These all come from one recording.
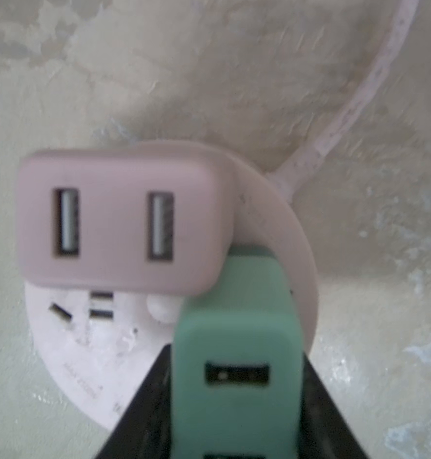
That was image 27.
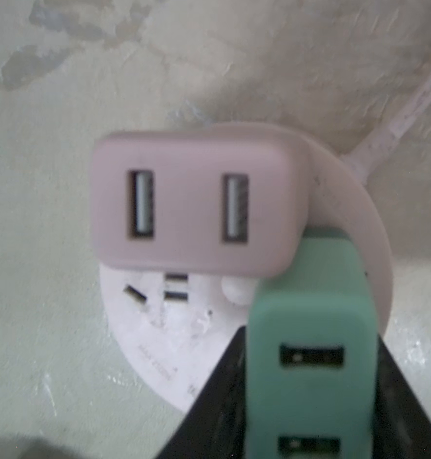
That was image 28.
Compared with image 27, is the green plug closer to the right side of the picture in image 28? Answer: yes
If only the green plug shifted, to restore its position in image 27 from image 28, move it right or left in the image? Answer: left
